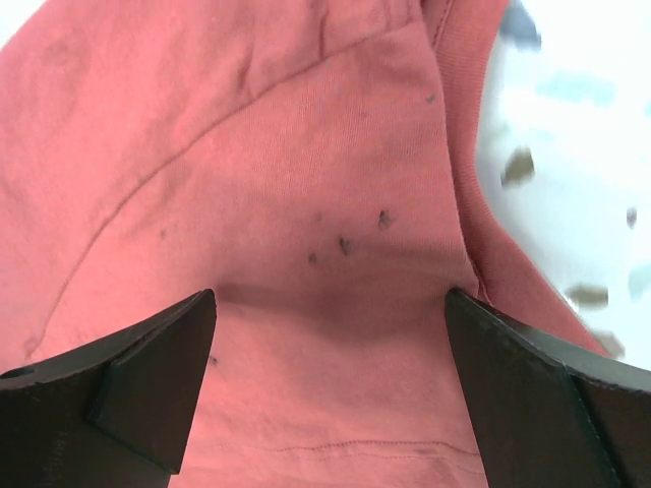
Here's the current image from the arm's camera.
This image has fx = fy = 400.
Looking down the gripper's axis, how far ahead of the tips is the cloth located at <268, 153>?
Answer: 3.8 centimetres
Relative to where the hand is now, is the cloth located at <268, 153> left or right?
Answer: left
